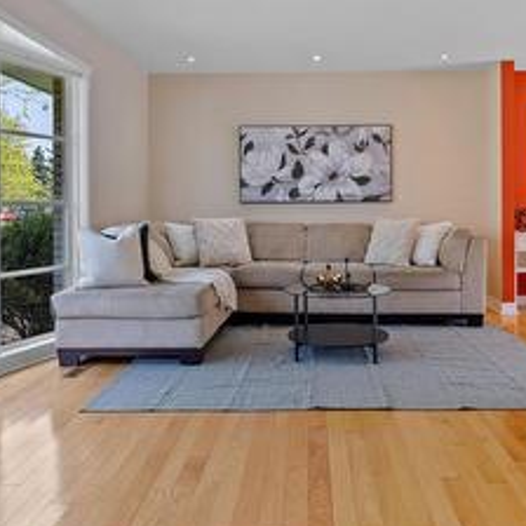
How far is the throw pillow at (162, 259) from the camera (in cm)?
493.8
